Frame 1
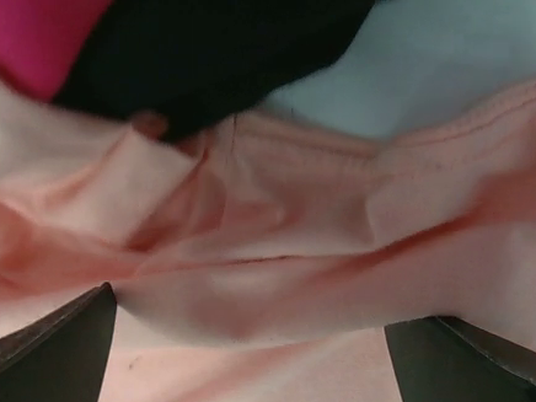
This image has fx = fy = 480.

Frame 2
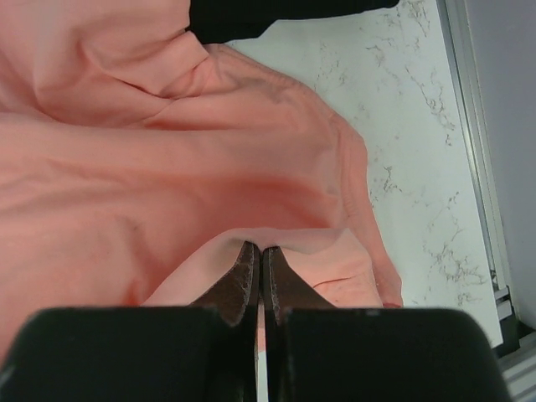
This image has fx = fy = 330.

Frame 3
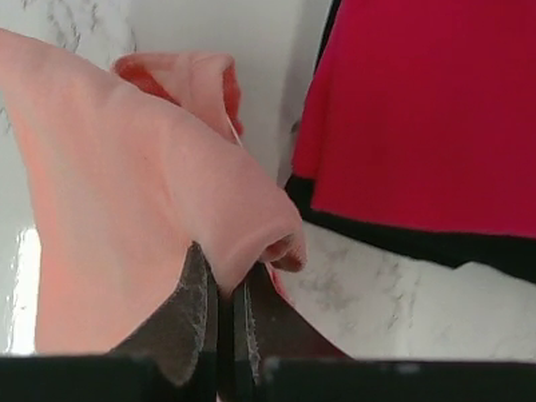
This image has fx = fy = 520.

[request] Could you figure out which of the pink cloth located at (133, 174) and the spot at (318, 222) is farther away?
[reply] the spot at (318, 222)
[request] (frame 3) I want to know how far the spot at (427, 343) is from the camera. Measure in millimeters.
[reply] approximately 357 millimetres
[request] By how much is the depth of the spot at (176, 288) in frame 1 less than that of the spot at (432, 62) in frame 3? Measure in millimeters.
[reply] 112 millimetres
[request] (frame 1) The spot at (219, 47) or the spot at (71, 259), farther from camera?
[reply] the spot at (71, 259)
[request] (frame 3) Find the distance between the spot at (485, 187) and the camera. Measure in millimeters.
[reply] approximately 275 millimetres
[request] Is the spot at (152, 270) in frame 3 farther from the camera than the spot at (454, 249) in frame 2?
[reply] no
